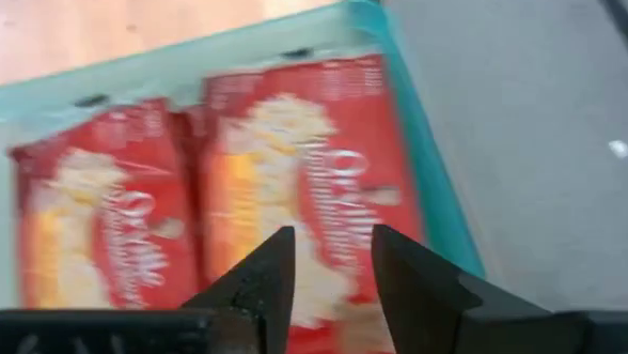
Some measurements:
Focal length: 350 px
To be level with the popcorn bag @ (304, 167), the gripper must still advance seven centimetres.
